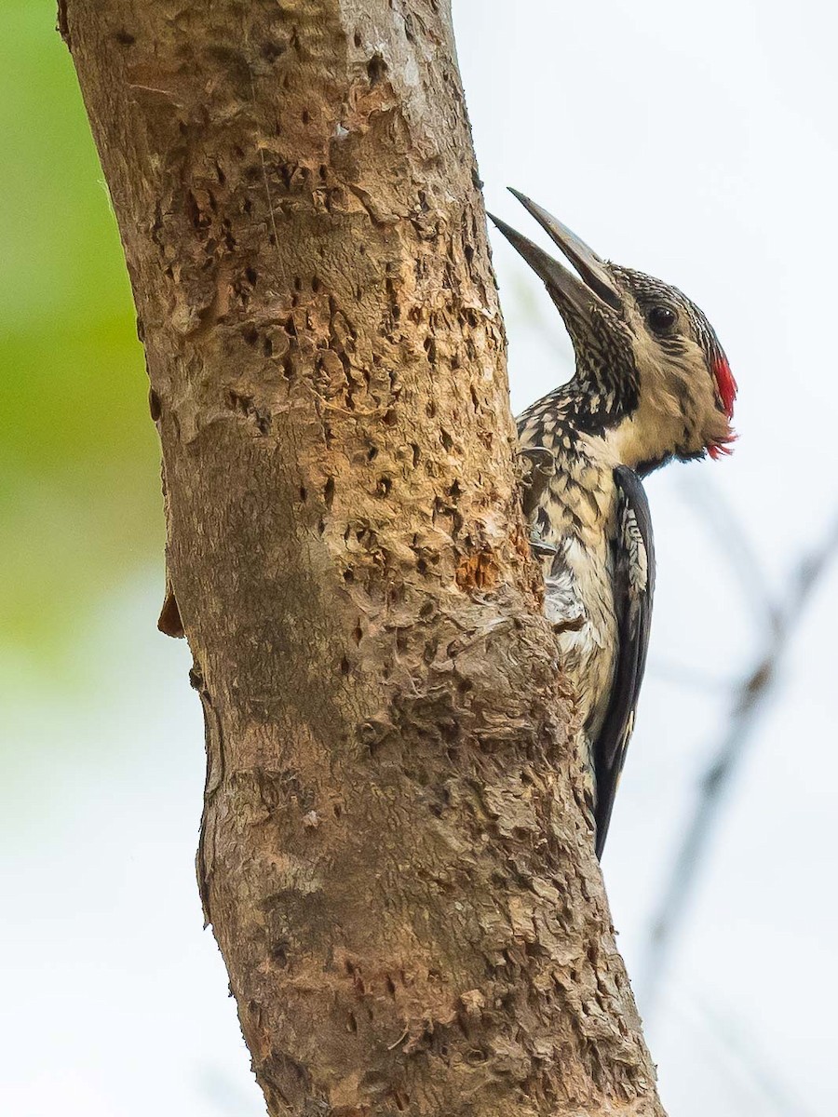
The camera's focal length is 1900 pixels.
depth of the bird (cm) ... 48.7
spatial distance the spot at <383, 131> to the bird at <605, 467> (cm) ... 17.4
depth to the spot at <383, 131> (cm) ... 32.9
sensor-to-spot at <616, 309> distance (cm) ... 51.0
the spot at <587, 354> depth estimate (cm) ... 51.0
